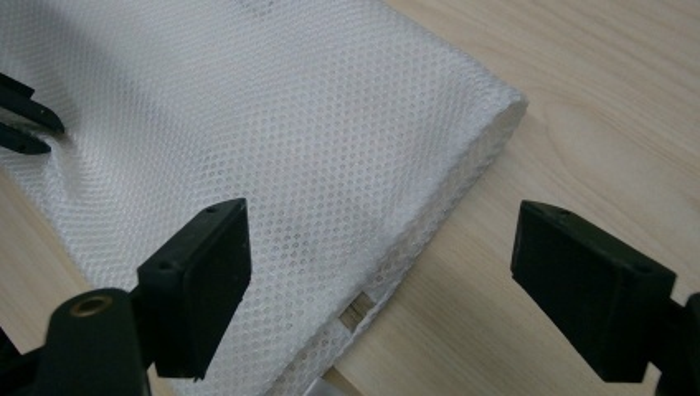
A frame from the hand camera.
- Which one is closer to the lens, the spot at pixel (220, 254) or the spot at pixel (497, 329), in this image?
= spot at pixel (220, 254)
- How far would I have to move to get from the spot at pixel (220, 254) to the spot at pixel (293, 132) in a straight line (cm)? Number only.
= 10.5
- How far into the scene is the spot at pixel (293, 132), counting from the camera (cm)? Number only.
= 17.4
- Estimate how far from the lens the spot at pixel (68, 282) is. (Unit: cm) Number only.
= 18.4
- distance camera the spot at pixel (497, 205)
(Unit: cm) Number only.
= 16.0
